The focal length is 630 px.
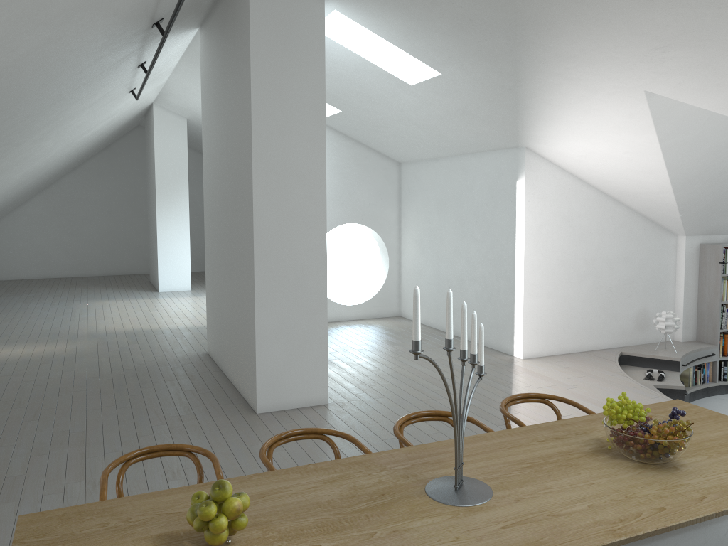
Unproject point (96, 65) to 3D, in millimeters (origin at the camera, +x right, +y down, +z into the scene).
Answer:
(-2507, -1764, 5903)

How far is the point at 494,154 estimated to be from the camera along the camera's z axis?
8204mm

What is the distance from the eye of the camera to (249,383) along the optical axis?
6044 millimetres

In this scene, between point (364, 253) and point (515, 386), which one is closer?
point (515, 386)

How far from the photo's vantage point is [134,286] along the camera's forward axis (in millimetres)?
14939

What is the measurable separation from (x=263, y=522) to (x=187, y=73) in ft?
30.4

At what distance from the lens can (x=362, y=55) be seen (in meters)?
6.85

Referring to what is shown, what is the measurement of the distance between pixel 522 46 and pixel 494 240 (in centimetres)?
337

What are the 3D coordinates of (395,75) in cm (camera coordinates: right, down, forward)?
(35, -199, 702)

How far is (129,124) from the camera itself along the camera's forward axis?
15.0 m

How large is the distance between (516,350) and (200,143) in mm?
11425

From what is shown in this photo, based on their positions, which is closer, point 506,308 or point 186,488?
point 186,488

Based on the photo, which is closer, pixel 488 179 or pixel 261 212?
pixel 261 212

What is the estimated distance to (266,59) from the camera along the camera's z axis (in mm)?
5630

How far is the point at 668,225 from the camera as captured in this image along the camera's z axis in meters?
8.45

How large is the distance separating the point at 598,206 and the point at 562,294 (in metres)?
1.25

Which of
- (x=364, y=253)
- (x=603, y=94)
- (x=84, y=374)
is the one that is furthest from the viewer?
(x=364, y=253)

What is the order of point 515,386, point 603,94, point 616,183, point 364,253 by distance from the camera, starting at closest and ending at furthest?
point 603,94, point 515,386, point 616,183, point 364,253

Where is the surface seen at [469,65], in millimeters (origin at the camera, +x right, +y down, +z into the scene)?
(1013, -1813, 6044)

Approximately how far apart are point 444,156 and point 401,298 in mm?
2759

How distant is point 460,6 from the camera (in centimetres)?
508

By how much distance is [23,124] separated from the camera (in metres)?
6.25

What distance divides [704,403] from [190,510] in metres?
8.05
